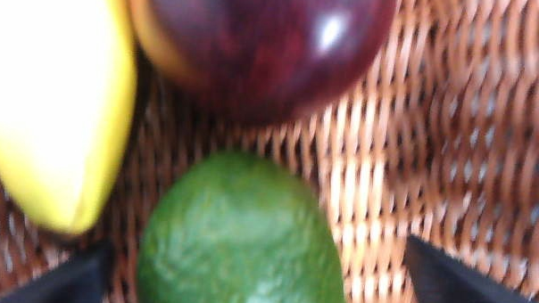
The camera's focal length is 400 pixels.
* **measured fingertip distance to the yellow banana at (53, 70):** 0.075 metres.
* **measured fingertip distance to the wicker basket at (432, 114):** 0.077 metres.
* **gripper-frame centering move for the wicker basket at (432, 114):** 0.060 metres to the right; 0.032 metres up.
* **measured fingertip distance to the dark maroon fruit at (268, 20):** 0.069 metres.
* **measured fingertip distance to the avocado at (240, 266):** 0.028 metres.
